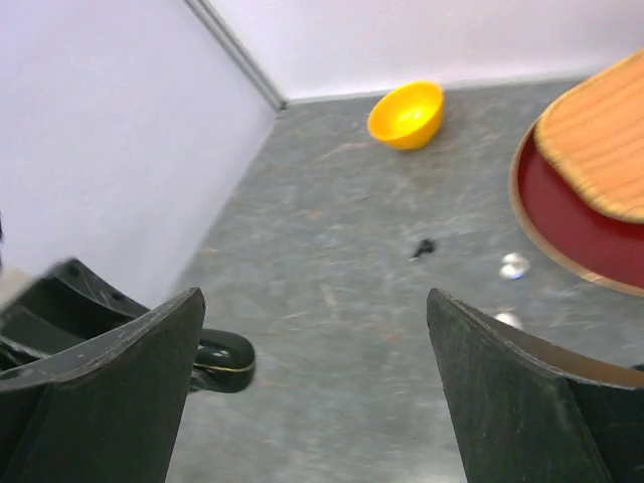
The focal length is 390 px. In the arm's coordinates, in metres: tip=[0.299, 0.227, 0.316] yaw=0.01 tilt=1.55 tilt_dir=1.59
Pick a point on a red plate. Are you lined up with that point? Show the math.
Red plate: pixel (598, 247)
Going straight down, the gripper lands at: (491, 445)
Offset right in the picture ≈ 0.149 m
Offset up in the picture ≈ 0.158 m
Picture right, in the arm's axes = (cos(yaw), sin(yaw)) = (cos(0.01), sin(0.01)) = (1.000, 0.010)
Picture up, in the arm's axes = (-sin(yaw), cos(yaw)) = (-0.010, 1.000)
Move = offset right × picture right + offset up × picture up = 0.149 × (1.000, 0.010) + 0.158 × (-0.010, 1.000) = (0.147, 0.159) m
Target = tip + move = (0.299, 0.227) + (0.147, 0.159) = (0.446, 0.386) m
Length of the move = √(0.147² + 0.159²) = 0.217 m
Lined up (within 0.02 m)? 0.217 ≥ 0.02, so no
